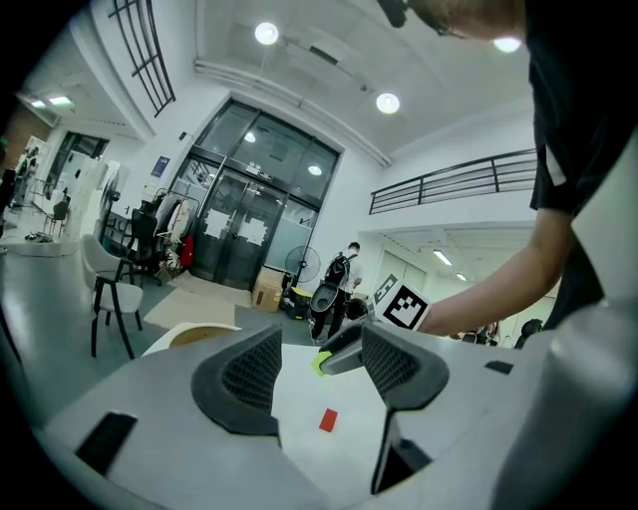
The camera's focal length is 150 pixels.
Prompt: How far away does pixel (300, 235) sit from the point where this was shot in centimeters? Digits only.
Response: 370

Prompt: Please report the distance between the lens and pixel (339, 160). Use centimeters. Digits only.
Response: 391

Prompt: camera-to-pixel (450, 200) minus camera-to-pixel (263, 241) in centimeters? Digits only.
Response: -123

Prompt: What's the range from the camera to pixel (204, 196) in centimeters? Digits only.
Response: 263

